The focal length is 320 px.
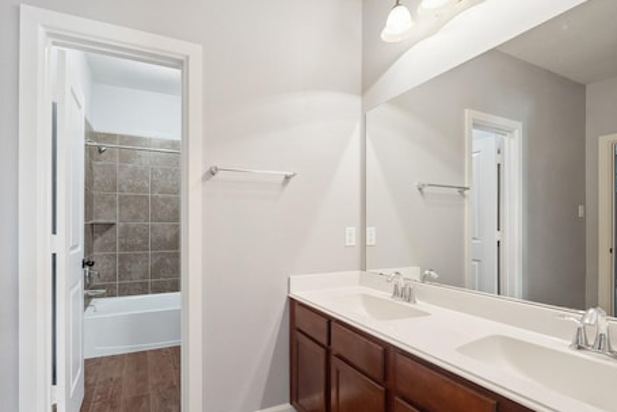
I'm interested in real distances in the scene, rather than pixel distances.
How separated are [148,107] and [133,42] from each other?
7.71ft

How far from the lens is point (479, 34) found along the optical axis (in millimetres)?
1606

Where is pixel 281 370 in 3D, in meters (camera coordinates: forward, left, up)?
(1.85, 0.17, -1.00)

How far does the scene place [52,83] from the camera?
1441 mm

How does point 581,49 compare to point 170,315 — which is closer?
point 581,49

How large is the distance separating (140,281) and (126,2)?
2824 mm

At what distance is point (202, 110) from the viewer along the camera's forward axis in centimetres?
169

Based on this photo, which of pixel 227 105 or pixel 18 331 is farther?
pixel 227 105

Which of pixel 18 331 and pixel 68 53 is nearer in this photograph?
pixel 18 331

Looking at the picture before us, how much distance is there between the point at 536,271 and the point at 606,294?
0.70 feet

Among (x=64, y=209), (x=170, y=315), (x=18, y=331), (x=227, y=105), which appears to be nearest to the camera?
(x=18, y=331)

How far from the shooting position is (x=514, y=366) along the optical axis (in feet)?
3.92

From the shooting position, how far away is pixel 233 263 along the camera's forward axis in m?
1.74

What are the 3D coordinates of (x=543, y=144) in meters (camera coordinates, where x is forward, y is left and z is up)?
(1.43, -0.90, 0.23)

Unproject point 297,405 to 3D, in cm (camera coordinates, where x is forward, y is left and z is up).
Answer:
(177, 7, -116)

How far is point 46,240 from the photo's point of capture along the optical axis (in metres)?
1.29

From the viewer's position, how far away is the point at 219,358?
5.45 ft

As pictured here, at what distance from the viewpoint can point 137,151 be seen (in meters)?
3.52

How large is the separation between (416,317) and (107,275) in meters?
3.22

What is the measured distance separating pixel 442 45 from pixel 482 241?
0.98 m

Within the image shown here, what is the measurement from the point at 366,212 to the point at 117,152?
286 centimetres

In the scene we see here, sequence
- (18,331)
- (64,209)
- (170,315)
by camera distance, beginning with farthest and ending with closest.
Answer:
(170,315), (64,209), (18,331)

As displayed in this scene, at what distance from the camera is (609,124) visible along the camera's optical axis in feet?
4.10
